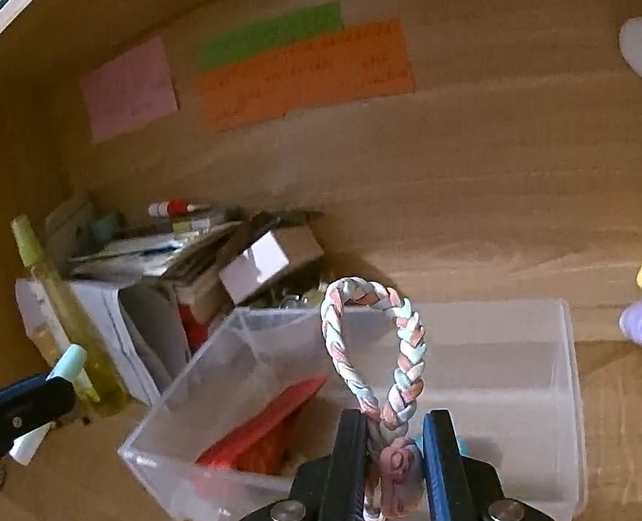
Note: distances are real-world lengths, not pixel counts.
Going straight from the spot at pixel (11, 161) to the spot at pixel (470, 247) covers 21.6 inches.
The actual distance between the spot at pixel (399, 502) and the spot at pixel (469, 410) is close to 8.7 inches.
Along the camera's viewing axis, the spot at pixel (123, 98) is 18.3 inches out.
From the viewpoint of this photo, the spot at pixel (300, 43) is 14.5 inches away.
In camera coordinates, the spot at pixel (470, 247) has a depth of 15.4 inches.
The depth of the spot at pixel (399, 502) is 4.1 inches.
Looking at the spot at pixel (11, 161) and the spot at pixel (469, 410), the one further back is the spot at pixel (11, 161).
